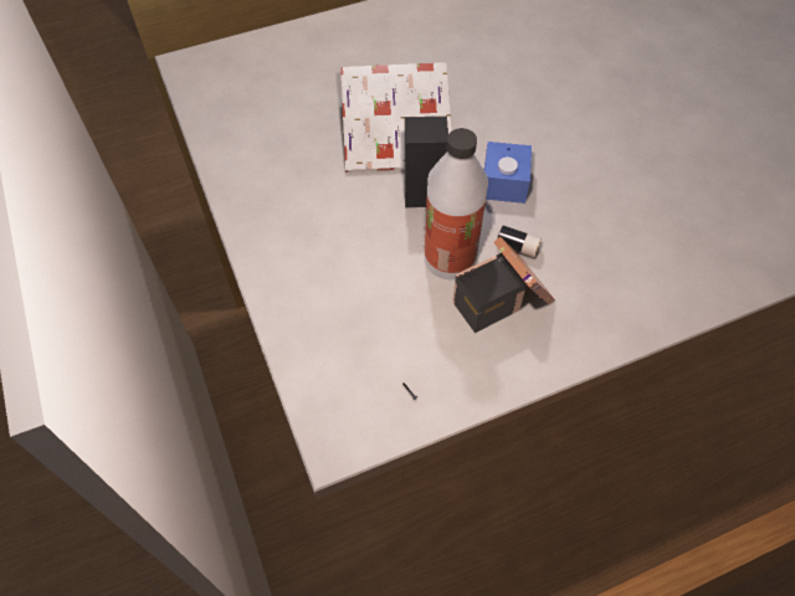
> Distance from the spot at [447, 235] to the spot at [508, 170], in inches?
about 6.3 inches
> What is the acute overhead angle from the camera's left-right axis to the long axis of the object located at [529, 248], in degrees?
about 24°
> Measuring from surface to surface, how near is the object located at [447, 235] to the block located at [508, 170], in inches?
about 2.8 inches
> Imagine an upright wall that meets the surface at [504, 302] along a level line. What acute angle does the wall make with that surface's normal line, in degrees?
about 89°
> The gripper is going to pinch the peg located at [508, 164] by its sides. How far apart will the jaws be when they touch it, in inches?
about 0.9 inches
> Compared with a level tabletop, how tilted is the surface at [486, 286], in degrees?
about 0°
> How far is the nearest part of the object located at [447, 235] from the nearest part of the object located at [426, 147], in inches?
about 1.9 inches
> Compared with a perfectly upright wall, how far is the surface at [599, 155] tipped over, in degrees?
about 90°
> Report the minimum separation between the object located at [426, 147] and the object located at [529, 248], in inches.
about 3.3 inches
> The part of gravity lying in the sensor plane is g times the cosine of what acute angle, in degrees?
about 58°
